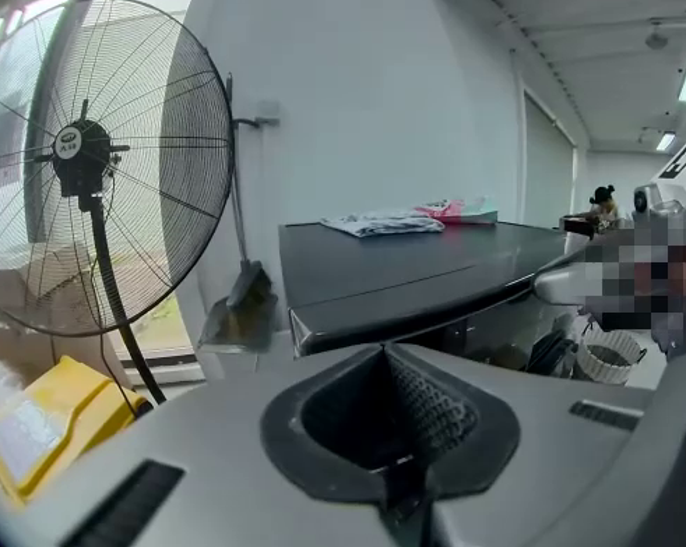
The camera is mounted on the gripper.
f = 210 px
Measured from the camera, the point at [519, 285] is 5 inches away.
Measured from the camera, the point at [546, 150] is 70 inches away.
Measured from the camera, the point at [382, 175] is 35 inches away.
